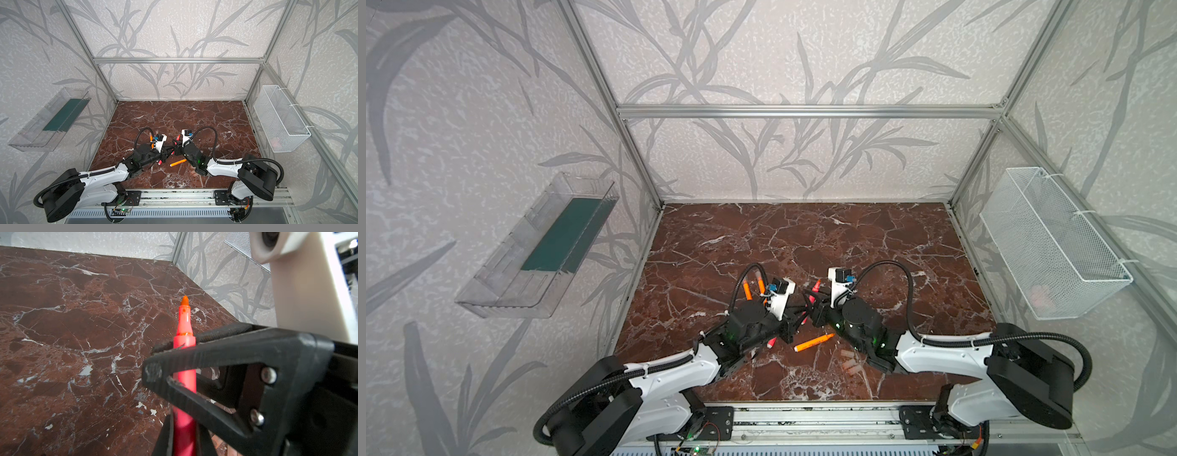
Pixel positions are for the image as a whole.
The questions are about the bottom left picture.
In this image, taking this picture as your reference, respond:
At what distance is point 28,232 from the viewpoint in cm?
37.9

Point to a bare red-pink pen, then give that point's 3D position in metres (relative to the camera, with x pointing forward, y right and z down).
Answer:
(184, 378), at (0.086, 0.004, 0.020)

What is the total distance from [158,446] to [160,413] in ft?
0.595

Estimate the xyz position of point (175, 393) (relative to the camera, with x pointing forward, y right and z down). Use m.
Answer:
(0.078, -0.002, 0.025)

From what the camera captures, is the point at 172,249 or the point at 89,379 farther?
the point at 172,249

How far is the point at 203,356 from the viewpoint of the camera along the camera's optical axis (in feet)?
0.236

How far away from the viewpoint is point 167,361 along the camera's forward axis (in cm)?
7.6

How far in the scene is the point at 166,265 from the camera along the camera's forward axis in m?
0.671

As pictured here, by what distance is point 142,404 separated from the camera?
234mm

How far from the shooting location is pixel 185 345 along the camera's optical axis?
0.089m

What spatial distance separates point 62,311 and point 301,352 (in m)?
0.369

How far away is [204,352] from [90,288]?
0.397 m

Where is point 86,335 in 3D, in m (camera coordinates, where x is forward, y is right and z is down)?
(0.276, -0.174, -0.015)

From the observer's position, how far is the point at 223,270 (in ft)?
2.131

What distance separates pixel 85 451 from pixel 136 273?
1.580ft

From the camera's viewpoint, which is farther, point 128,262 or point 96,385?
point 128,262

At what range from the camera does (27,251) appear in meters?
0.358

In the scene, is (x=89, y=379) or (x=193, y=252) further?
(x=193, y=252)
